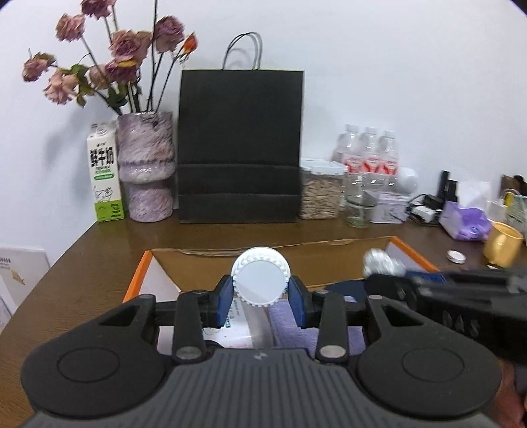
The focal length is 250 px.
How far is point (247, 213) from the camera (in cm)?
52.0
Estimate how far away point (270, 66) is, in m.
0.509
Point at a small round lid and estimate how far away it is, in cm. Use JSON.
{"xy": [456, 256], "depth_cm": 38.2}
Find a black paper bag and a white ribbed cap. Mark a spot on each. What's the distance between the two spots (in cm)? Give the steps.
Black paper bag: pixel (240, 145), depth: about 47.4 cm
White ribbed cap: pixel (260, 276), depth: about 14.0 cm
Offset in the image plane: about 18.6 cm
Depth offset = 47.4 - 14.0 = 33.4 cm
Total distance = sqrt(offset in the image plane^2 + depth offset^2) = sqrt(18.6^2 + 33.4^2) = 38.2 cm
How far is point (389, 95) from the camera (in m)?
0.558
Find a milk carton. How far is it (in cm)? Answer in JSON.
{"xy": [103, 171], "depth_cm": 46.4}
